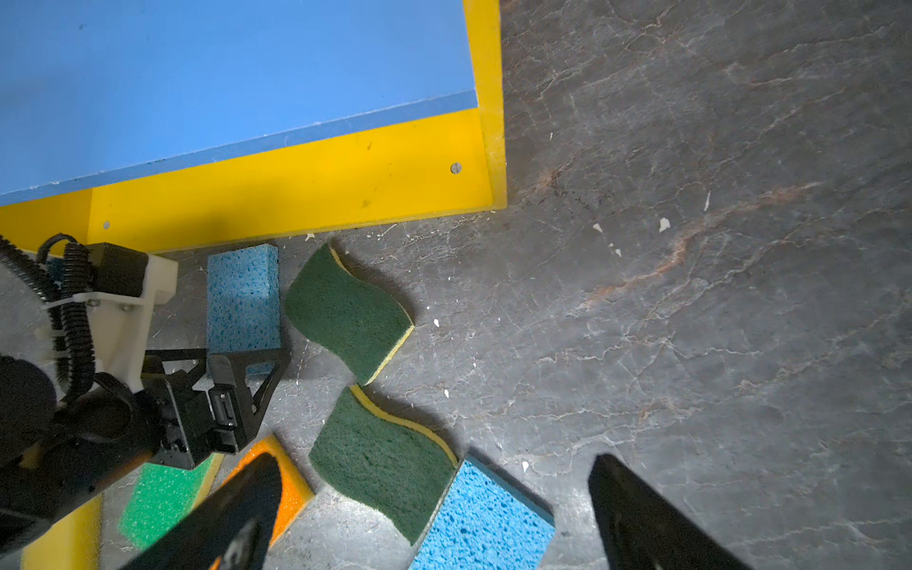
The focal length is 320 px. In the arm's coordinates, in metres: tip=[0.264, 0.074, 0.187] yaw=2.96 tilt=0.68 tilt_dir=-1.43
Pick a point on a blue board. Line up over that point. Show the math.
Blue board: at (140, 88)
Where the gripper would land: (484, 388)
Error right in the image ≈ -0.196 m
Error up in the image ≈ 0.183 m
Image right, in the arm's axes = (cos(yaw), sin(yaw)) = (cos(2.96), sin(2.96)) = (-0.984, 0.181)
Image up, in the arm's axes = (-sin(yaw), cos(yaw)) = (-0.181, -0.984)
Move = error right × image right + error up × image up = -0.196 × (-0.984, 0.181) + 0.183 × (-0.181, -0.984) = (0.160, -0.216) m
New position = tip + move = (0.264, 0.074) + (0.160, -0.216) = (0.424, -0.142) m
Distance to move = √(0.160² + (-0.216)²) = 0.269 m
Lined up before the move (within 0.02 m)? 0.269 ≥ 0.02, so no
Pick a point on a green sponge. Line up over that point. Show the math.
Green sponge: at (340, 309)
Where the gripper would land: (484, 388)
Error right in the image ≈ -0.121 m
Error up in the image ≈ 0.062 m
Image right, in the arm's axes = (cos(yaw), sin(yaw)) = (cos(2.96), sin(2.96)) = (-0.984, 0.181)
Image up, in the arm's axes = (-sin(yaw), cos(yaw)) = (-0.181, -0.984)
Move = error right × image right + error up × image up = -0.121 × (-0.984, 0.181) + 0.062 × (-0.181, -0.984) = (0.108, -0.083) m
New position = tip + move = (0.264, 0.074) + (0.108, -0.083) = (0.372, -0.009) m
Distance to move = √(0.108² + (-0.083)²) = 0.136 m
Lined up before the move (within 0.02 m)? 0.136 ≥ 0.02, so no
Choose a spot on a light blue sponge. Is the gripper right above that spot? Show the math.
Light blue sponge: at (492, 529)
Where the gripper would land: (484, 388)
Error right in the image ≈ 0.004 m
Error up in the image ≈ -0.092 m
Image right, in the arm's axes = (cos(yaw), sin(yaw)) = (cos(2.96), sin(2.96)) = (-0.984, 0.181)
Image up, in the arm's axes = (-sin(yaw), cos(yaw)) = (-0.181, -0.984)
Move = error right × image right + error up × image up = 0.004 × (-0.984, 0.181) + (-0.092) × (-0.181, -0.984) = (0.013, 0.091) m
New position = tip + move = (0.264, 0.074) + (0.013, 0.091) = (0.277, 0.165) m
Distance to move = √(0.013² + 0.091²) = 0.092 m
Lined up (within 0.02 m)? 0.092 ≥ 0.02, so no
